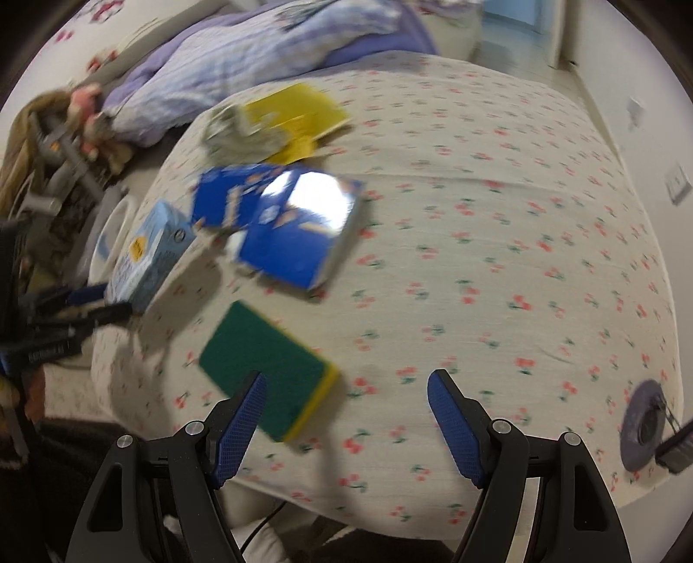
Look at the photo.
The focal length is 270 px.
Operator: Which of these two is further from the camera: the surface at (517, 317), the surface at (335, 173)?
Robot: the surface at (335, 173)
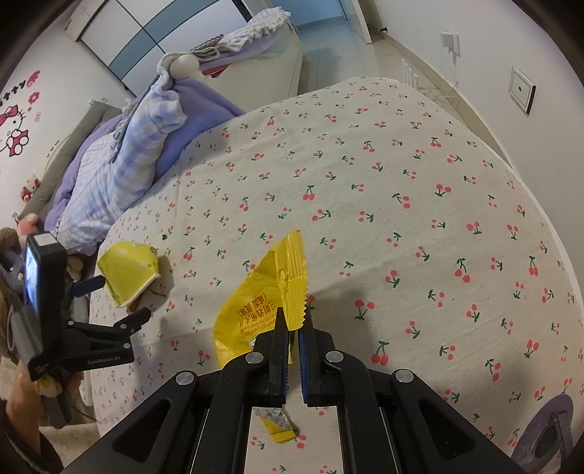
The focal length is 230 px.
Operator: Which of these two is further from the camera: the checked bedding at (120, 171), the cherry-print sheet at (402, 182)?
Robot: the checked bedding
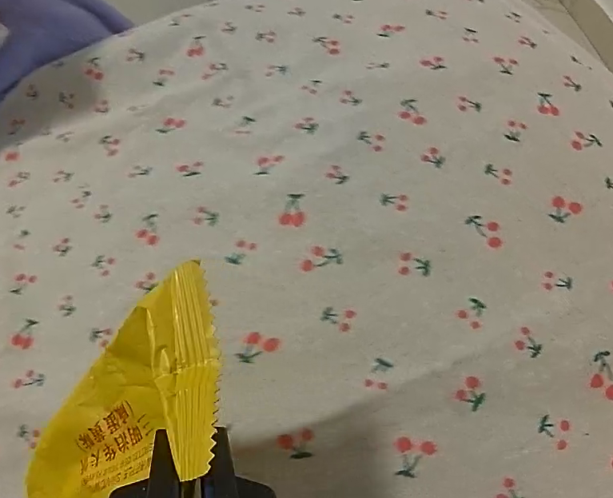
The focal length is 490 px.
Operator: Which of these two is further from the camera: the yellow wrapper at (133, 396), the surface at (447, 475)?
Robot: the surface at (447, 475)
